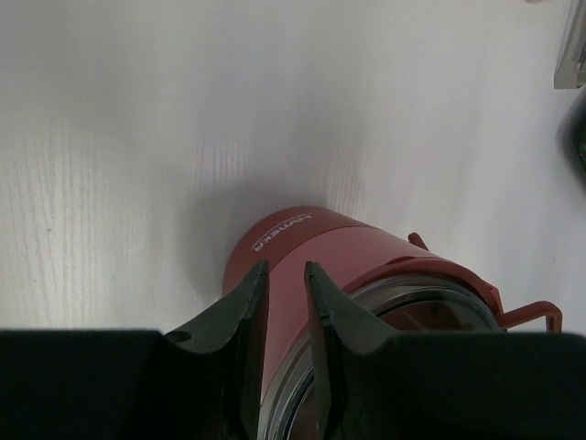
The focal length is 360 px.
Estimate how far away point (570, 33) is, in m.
0.403
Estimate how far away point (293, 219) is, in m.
0.273
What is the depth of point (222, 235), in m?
0.308
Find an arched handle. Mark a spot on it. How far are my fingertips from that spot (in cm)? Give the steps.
Where the fingertips would meet: at (289, 269), depth ~ 14.9 cm
Arched handle: at (542, 309), depth ~ 19.5 cm
Ahead = object depth - fingertip depth = 19.5 - 14.9 = 4.6 cm
Right of the fingertips ~ 13.9 cm
Down from the fingertips ~ 2.8 cm
Straight-line distance = sqrt(ahead**2 + right**2 + down**2) = sqrt(4.6**2 + 13.9**2 + 2.8**2) = 14.9 cm
